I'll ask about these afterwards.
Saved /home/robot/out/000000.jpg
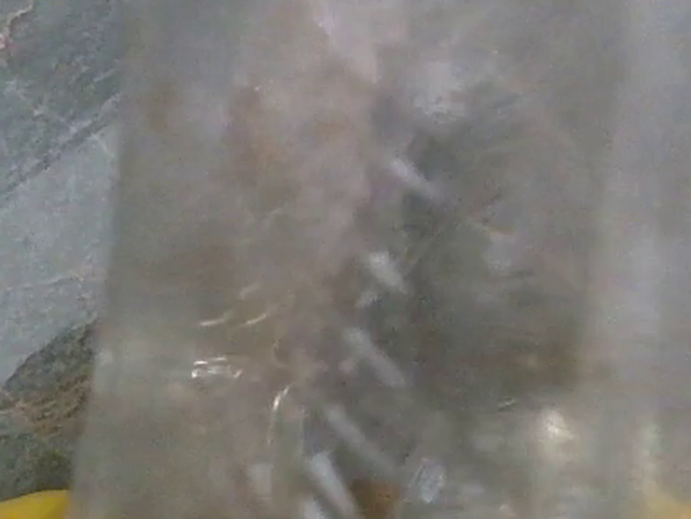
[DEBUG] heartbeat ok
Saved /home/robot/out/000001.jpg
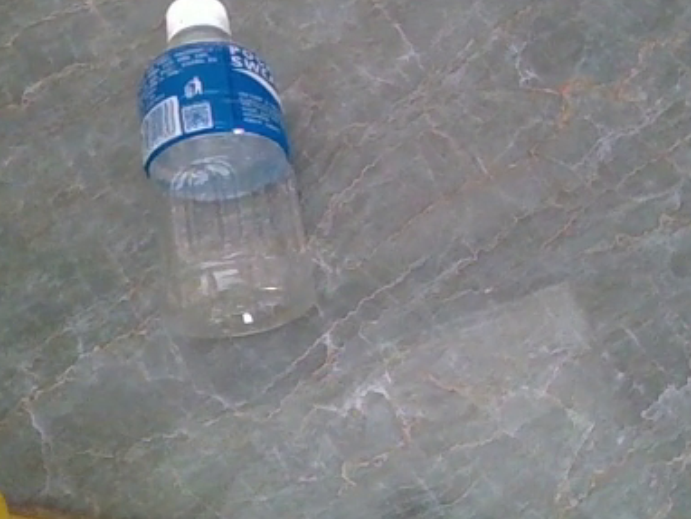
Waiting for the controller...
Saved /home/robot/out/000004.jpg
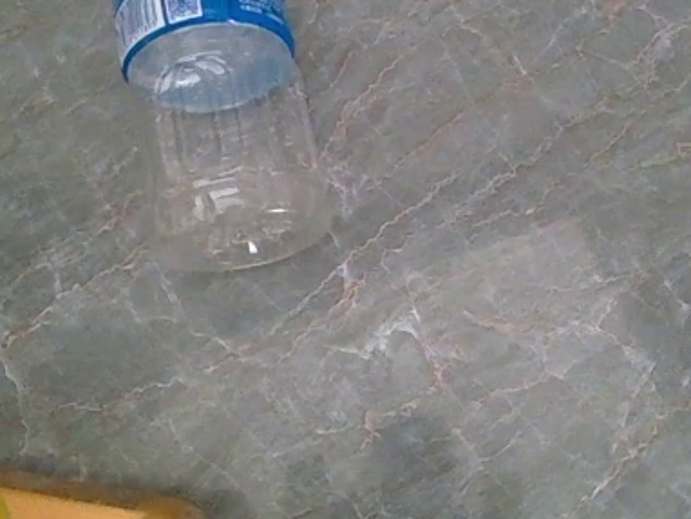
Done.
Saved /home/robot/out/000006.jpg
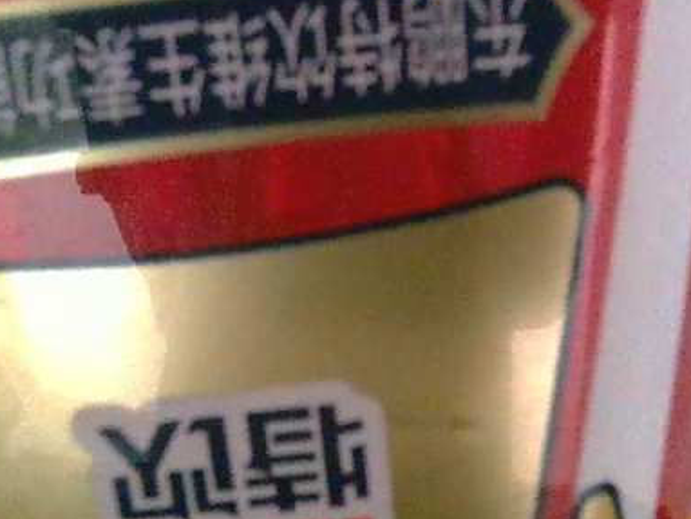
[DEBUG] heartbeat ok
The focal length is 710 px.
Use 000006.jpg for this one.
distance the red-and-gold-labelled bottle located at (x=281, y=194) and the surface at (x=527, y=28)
approx. 2.1cm

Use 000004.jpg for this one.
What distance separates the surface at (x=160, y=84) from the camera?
approx. 23.6cm

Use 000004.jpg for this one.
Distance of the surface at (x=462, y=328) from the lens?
approx. 26.6cm

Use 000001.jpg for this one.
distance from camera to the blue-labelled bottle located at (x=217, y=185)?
approx. 28.3cm

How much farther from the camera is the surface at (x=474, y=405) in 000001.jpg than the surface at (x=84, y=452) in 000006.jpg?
25.3cm

